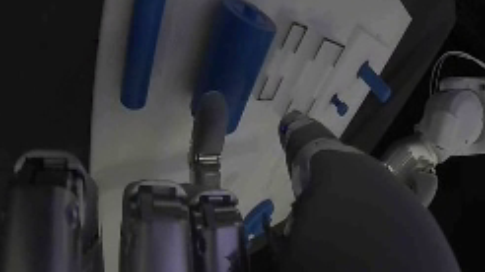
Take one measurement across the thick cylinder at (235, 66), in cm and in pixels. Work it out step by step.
Actual size ≈ 3.1 cm
Endpoints: (203, 53), (257, 75)
Apparent size = √((257 − 203)² + (75 − 53)²) = 58 px
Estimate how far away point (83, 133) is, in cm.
13.3
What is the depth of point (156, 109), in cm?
15.4
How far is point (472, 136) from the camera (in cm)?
37.5
